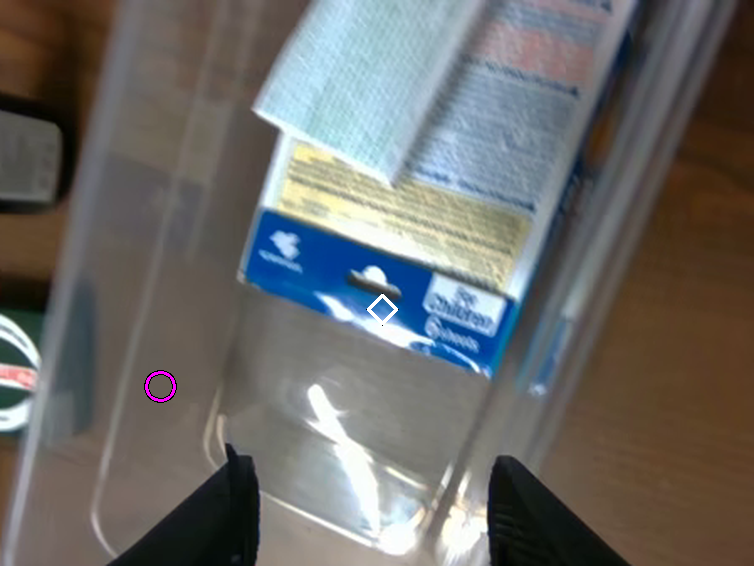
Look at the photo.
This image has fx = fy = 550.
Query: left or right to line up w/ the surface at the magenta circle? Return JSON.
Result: {"result": "left"}
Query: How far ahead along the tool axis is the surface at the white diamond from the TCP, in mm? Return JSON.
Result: {"result_mm": 105}
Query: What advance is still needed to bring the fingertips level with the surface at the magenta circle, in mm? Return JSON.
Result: {"result_mm": 146}
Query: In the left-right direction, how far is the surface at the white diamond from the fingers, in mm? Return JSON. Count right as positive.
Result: {"right_mm": 3}
